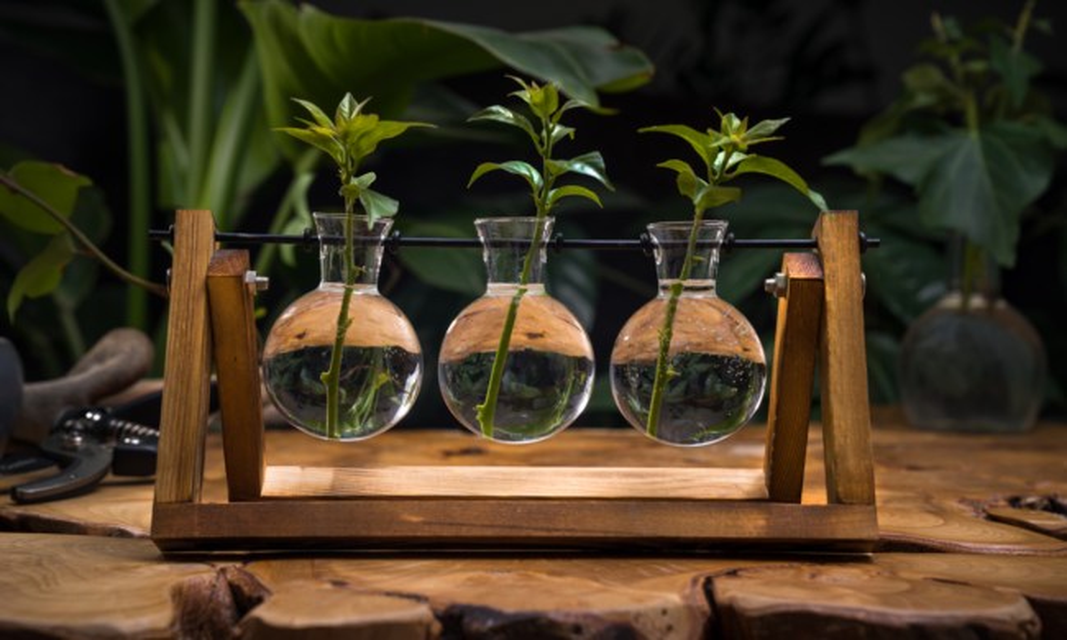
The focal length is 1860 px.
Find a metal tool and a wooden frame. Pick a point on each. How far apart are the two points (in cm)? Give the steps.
Metal tool: pixel (91, 453), depth ≈ 95.2 cm
Wooden frame: pixel (496, 486), depth ≈ 78.0 cm
Difference in the image plane ≈ 21.1 cm
Depth difference = 95.2 − 78.0 = 17.2 cm
Straight-line distance = √(difference in the image plane² + depth difference²) = √(21.1² + 17.2²) = 27.2 cm
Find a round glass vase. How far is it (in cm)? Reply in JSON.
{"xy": [361, 343], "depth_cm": 75.0}
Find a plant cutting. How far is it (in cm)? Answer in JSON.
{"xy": [527, 278], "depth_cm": 76.3}
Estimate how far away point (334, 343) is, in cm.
74.8
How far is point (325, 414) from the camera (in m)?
0.756
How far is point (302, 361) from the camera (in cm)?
75.1
